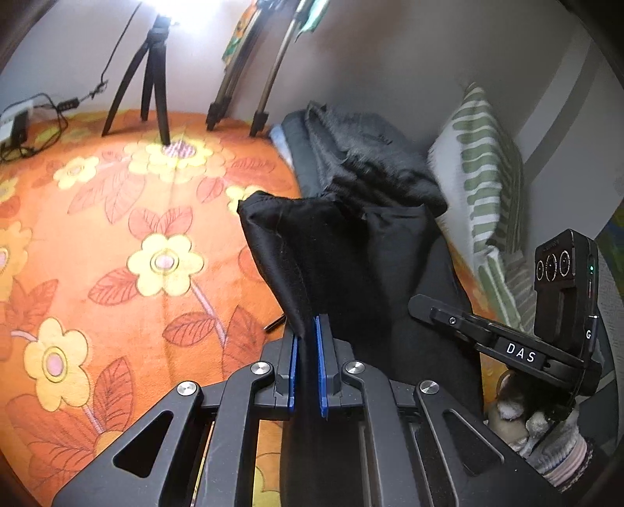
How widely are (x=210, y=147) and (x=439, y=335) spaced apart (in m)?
0.38

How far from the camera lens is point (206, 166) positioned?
28.2 centimetres

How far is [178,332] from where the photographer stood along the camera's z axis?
0.15 metres

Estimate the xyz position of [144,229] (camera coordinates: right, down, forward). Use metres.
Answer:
(-0.148, -0.027, 0.181)

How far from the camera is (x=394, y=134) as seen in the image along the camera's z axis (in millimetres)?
402

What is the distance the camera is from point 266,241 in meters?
0.12

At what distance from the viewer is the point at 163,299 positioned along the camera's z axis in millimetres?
156

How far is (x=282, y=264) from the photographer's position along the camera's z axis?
0.12 m

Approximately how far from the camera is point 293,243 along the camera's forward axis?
135mm

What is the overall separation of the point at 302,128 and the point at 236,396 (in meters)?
0.39

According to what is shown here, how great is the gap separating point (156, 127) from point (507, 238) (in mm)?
1001

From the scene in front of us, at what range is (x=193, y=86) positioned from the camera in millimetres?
339

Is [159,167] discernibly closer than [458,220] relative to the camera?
Yes

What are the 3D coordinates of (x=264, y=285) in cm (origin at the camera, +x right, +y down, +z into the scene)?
(-3.7, 2.3, 20.5)

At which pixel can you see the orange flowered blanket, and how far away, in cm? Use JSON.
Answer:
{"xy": [116, 253], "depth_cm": 15.4}

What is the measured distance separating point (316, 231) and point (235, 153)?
261 millimetres

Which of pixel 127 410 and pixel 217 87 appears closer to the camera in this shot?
pixel 127 410

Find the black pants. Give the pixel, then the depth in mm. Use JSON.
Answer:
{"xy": [335, 265], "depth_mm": 151}

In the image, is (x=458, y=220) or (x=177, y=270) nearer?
(x=177, y=270)
